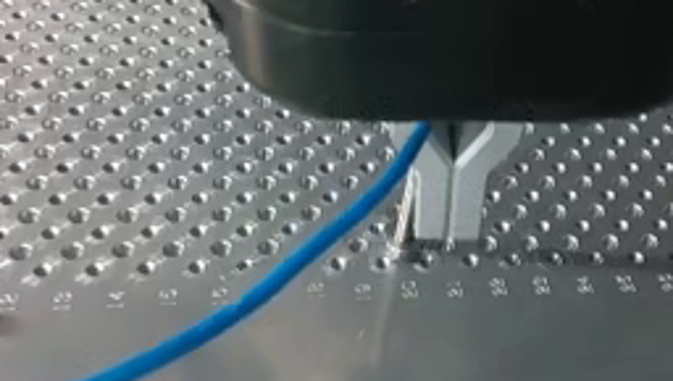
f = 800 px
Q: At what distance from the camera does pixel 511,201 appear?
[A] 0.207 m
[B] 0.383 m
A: [B] 0.383 m
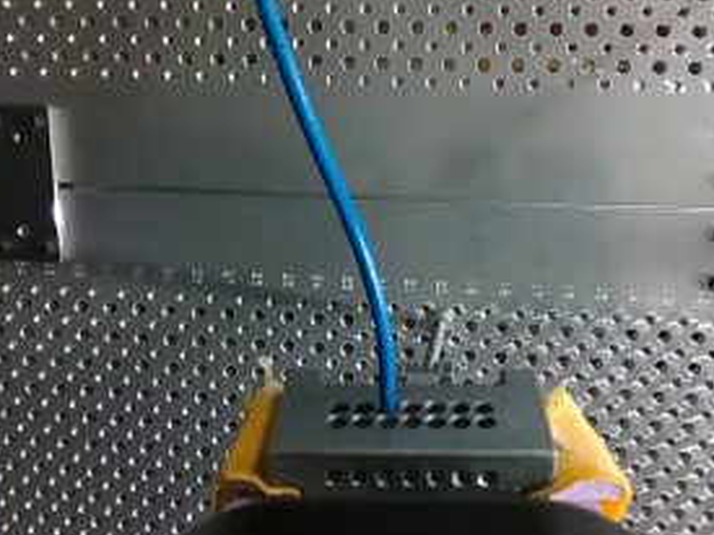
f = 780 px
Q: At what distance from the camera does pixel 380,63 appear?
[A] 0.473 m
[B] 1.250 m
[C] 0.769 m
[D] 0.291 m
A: [A] 0.473 m
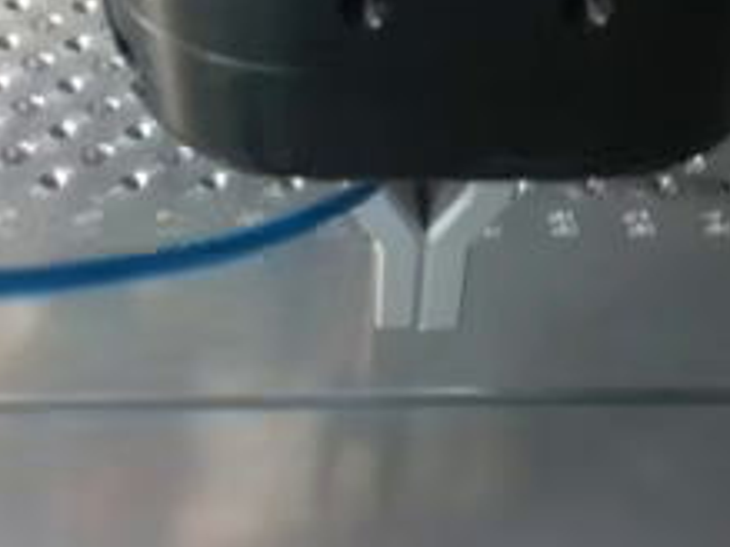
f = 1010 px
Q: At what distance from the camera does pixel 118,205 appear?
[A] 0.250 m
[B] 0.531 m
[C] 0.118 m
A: [A] 0.250 m
